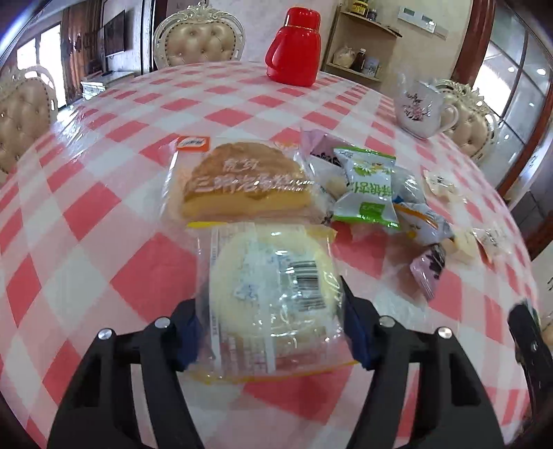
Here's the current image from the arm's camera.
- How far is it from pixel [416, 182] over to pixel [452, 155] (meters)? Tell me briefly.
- Estimated: 0.453 meters.
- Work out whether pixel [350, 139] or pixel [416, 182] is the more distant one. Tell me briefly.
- Pixel [350, 139] is further away.
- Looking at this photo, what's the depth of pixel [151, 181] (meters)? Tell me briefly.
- 0.177 meters from the camera.
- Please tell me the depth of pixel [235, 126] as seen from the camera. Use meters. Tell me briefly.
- I'd estimate 0.265 meters.
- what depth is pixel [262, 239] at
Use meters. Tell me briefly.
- 0.106 meters, roughly.
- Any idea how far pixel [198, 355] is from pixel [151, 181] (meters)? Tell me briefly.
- ~0.167 meters
